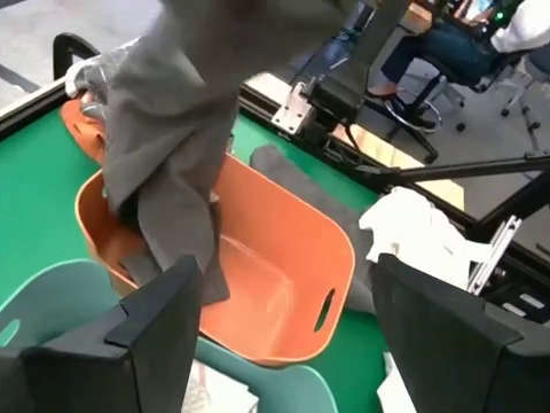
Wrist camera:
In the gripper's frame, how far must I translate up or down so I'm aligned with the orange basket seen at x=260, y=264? 193 mm down
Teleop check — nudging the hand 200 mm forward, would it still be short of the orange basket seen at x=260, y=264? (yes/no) yes
